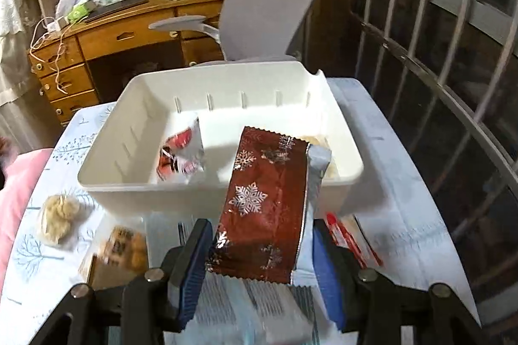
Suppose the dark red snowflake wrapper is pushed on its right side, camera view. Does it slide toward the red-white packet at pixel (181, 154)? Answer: yes
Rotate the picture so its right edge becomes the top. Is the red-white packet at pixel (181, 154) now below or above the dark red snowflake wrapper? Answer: below
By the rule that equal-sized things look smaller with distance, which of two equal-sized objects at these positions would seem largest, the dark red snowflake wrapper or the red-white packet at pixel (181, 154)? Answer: the dark red snowflake wrapper
